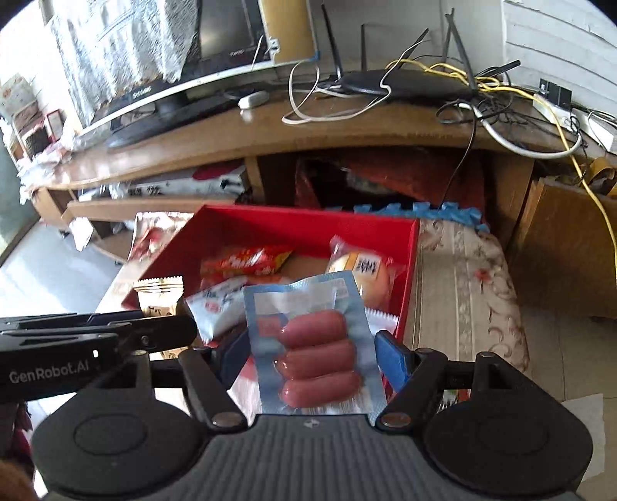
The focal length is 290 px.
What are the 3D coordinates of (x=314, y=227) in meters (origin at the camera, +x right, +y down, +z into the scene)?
(0.003, -0.048, 0.335)

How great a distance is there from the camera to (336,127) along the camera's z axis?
0.34 m

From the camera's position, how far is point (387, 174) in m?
0.42

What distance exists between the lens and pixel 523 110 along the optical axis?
0.38 metres

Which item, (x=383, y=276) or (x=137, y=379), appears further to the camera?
(x=383, y=276)

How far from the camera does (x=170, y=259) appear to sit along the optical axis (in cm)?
33.1

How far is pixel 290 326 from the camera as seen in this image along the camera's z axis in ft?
0.46

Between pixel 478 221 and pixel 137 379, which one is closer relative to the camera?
pixel 137 379

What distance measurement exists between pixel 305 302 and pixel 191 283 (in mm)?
265

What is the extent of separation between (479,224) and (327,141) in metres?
0.25

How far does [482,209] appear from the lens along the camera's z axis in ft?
1.43

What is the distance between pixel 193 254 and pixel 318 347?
28.5 cm

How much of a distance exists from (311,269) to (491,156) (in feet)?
1.39

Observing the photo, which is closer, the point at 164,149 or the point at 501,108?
the point at 501,108

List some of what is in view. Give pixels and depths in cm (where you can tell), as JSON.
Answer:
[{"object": "white packet", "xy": [216, 305], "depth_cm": 25.9}, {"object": "red-orange packet", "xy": [247, 260], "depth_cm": 32.3}, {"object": "wrapped bun", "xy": [363, 278]}, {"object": "gold packet", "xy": [160, 295], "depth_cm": 16.0}, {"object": "floral cloth", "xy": [471, 278], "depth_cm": 30.0}]

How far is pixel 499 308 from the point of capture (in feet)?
0.87

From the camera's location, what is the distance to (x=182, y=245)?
1.140 ft

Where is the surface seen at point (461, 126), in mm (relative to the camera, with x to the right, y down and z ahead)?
(192, -180, 299)
